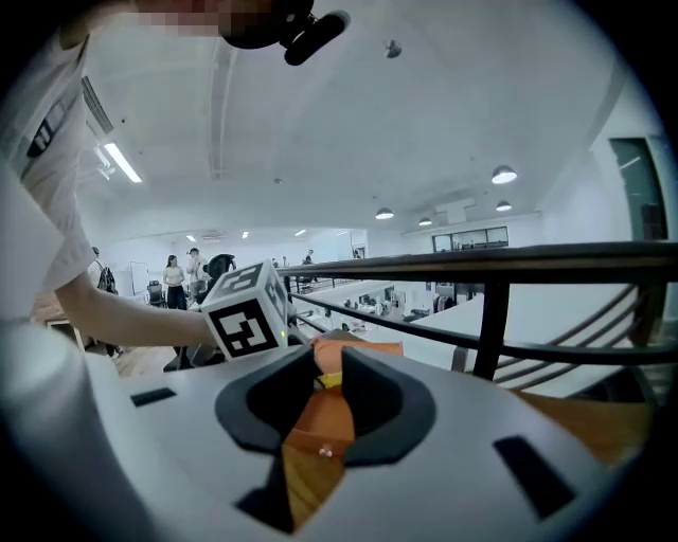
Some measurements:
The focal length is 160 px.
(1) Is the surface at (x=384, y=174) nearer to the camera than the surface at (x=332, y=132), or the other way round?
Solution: surface at (x=332, y=132)
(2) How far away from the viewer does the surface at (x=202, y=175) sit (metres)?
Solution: 2.63
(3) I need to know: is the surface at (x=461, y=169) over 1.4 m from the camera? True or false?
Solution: true
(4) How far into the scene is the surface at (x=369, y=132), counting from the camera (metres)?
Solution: 2.43
